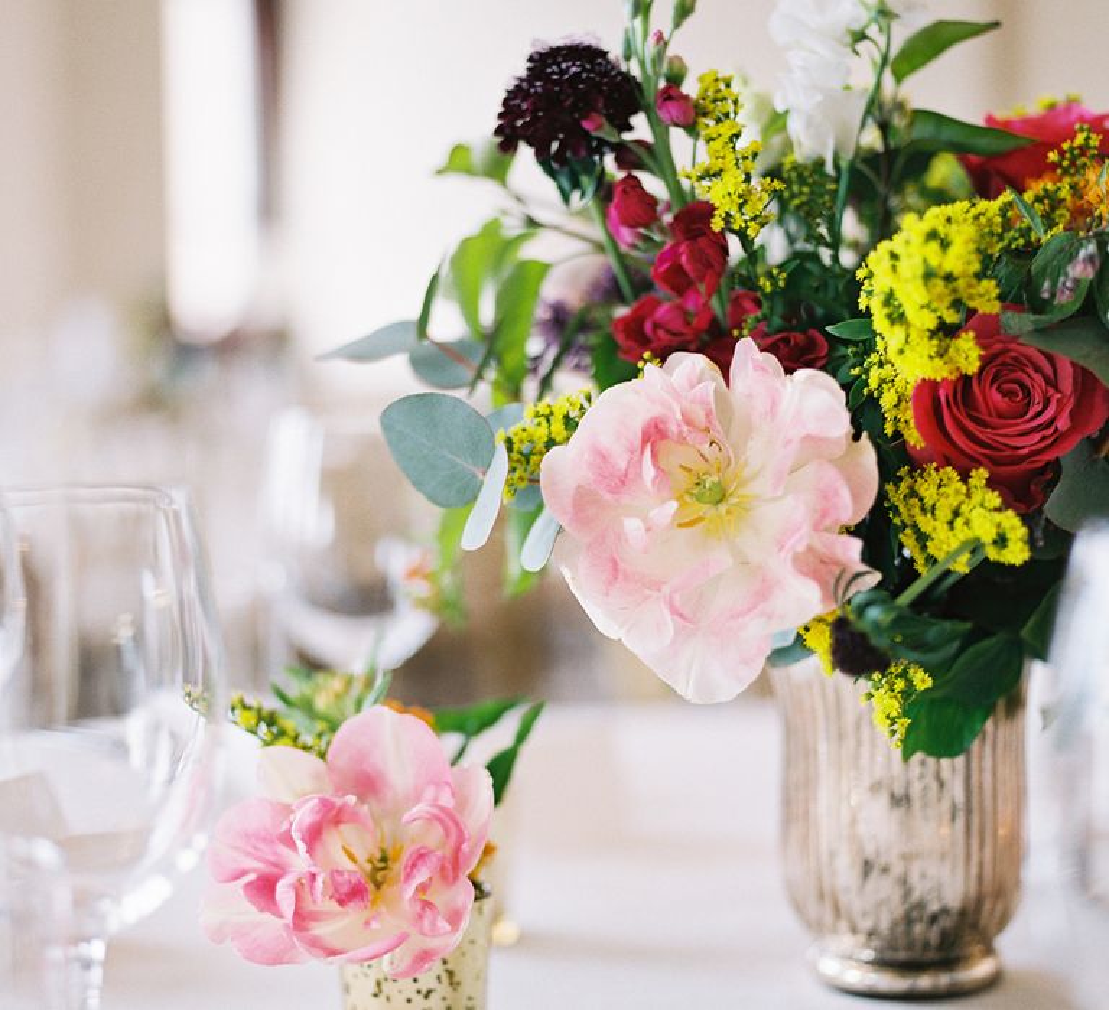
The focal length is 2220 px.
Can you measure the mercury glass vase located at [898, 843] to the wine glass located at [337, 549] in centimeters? 40.3 centimeters or so.
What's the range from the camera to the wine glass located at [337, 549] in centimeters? Roughly 120.5 centimeters.
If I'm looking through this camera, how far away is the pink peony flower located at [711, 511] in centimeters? The camera is 73.3 centimeters from the pink peony flower located at [711, 511].
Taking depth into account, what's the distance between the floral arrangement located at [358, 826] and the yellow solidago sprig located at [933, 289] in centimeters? approx 27.4 centimeters
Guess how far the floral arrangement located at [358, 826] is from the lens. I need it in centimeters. The depth is 78.4 centimeters.
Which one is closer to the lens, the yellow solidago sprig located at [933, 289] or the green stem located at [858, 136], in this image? It's the yellow solidago sprig.
